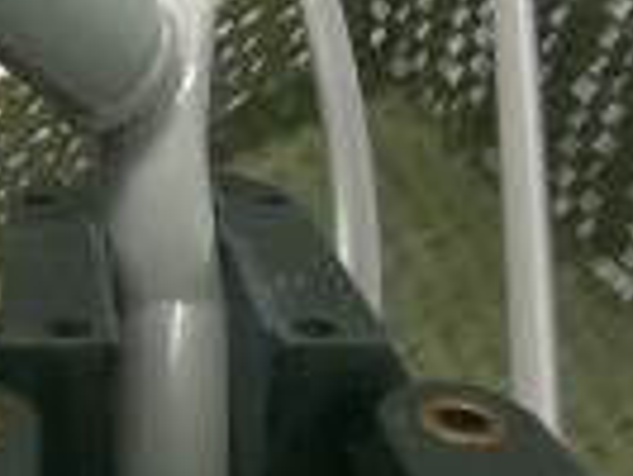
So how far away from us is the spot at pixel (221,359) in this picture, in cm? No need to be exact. Estimated at 9 centimetres.
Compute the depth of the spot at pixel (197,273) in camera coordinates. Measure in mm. Around 90 millimetres.
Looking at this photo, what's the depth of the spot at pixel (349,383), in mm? The depth is 81 millimetres.
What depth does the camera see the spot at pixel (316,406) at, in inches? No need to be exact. It's about 3 inches away.
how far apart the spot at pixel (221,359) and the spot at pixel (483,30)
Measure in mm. I get 260 millimetres.
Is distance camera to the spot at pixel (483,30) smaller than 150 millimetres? No
